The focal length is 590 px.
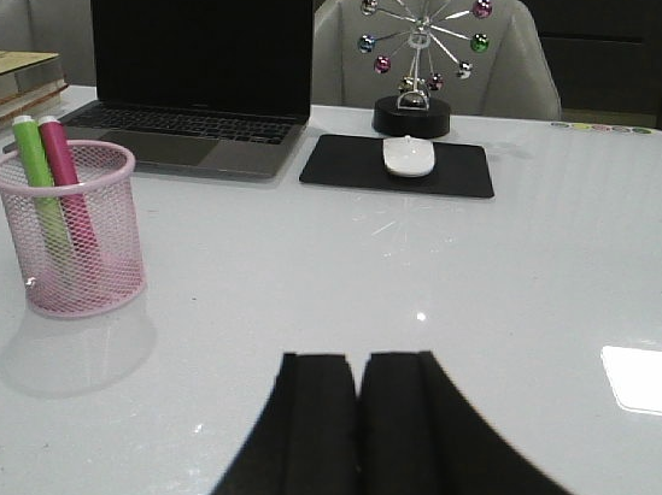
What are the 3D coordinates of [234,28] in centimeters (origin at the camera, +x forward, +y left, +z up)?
(78.0, 12.6, 28.7)

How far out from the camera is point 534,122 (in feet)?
2.783

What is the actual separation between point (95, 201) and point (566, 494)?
365 millimetres

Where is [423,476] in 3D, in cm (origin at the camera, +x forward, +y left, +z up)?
(8.4, -1.3, -3.2)

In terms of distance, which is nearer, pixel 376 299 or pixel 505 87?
pixel 376 299

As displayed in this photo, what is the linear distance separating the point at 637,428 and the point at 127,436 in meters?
0.286

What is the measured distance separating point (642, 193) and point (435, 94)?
1.507 feet

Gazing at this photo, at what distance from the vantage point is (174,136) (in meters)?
0.719

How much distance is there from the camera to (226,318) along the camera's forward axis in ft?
1.382

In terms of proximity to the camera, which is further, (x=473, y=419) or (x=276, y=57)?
(x=276, y=57)

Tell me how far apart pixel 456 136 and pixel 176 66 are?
0.388 m

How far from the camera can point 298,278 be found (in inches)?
18.46

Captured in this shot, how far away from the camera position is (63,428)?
33.2cm

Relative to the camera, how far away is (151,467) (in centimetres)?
31.1

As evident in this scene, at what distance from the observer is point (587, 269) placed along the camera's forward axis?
494 mm

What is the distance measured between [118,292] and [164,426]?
0.129 metres

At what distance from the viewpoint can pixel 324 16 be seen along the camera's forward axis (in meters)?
1.010

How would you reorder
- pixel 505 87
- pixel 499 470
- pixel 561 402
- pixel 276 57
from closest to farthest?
pixel 499 470 < pixel 561 402 < pixel 276 57 < pixel 505 87

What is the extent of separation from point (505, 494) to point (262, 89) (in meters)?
0.776

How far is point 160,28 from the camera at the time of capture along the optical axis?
2.605 ft

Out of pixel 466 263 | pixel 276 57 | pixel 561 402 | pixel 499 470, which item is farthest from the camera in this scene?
pixel 276 57

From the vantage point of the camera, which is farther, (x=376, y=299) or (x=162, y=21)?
(x=162, y=21)

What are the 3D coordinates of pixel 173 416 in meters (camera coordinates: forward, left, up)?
(0.341, 0.089, -0.095)
